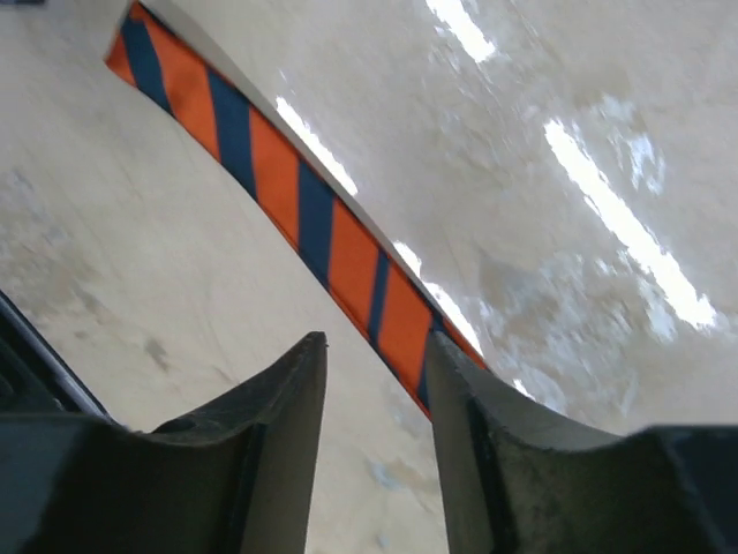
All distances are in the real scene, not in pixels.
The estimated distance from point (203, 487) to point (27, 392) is 360 mm.
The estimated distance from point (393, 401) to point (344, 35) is 186 mm.
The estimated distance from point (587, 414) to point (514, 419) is 173 mm.
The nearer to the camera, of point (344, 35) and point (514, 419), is point (514, 419).
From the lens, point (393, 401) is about 251 mm away.
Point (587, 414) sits 223 mm from the camera.
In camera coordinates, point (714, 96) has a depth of 176 mm.
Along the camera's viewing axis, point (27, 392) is 321 mm out.
